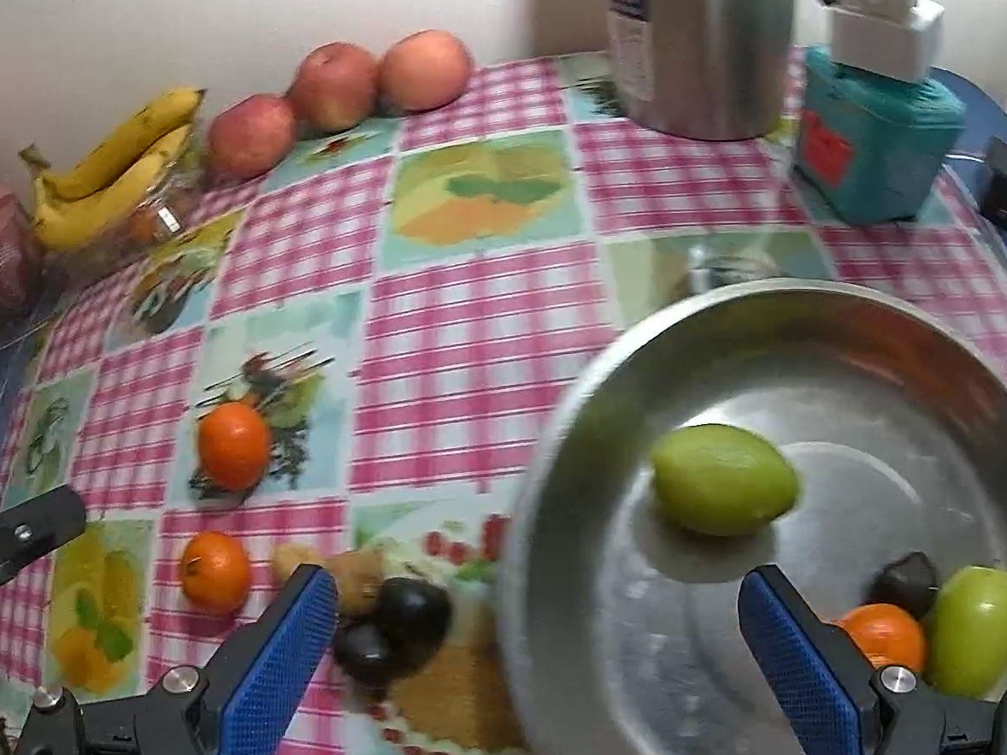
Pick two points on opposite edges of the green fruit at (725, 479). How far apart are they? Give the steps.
Real span ≈ 3.8 cm
Edge pixels: (721, 424), (731, 537)
Span in pixels = sqrt((731 - 721)^2 + (537 - 424)^2) = 113 px
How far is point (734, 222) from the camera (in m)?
0.250
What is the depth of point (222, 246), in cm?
31.8
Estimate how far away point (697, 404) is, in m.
0.204
